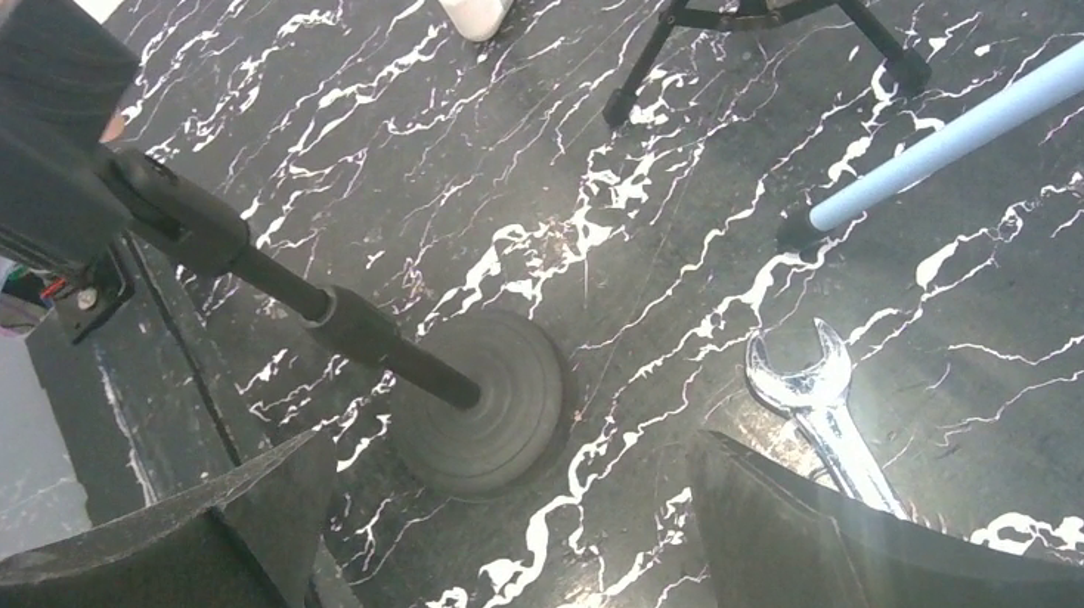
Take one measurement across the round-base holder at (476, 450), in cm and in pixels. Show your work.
Real size ≈ 10.5 cm
Edges: (482, 313), (482, 499)
Apparent size = 499 - 313 = 186 px
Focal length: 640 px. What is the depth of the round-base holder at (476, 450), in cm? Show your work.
Depth = focal length × real size / apparent size = 640 × 10.5 / 186 = 36.1 cm
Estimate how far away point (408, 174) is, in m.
0.444
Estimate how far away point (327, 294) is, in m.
0.235
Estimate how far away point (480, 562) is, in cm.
34.1
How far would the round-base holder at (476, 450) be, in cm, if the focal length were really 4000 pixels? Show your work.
Depth = focal length × real size / apparent size = 4000 × 10.5 / 186 = 225.8 cm
